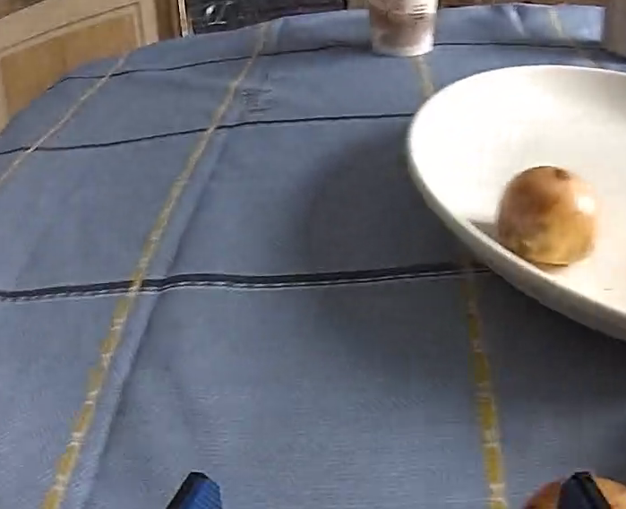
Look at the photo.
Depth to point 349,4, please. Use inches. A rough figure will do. Its depth is about 50 inches.
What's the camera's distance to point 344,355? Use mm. Roughly 211 millimetres.
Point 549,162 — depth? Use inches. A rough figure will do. It's about 11 inches away.
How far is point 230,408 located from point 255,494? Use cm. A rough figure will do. Close to 4 centimetres.
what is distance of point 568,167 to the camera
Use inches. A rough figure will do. Around 11 inches.
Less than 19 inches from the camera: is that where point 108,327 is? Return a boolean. true
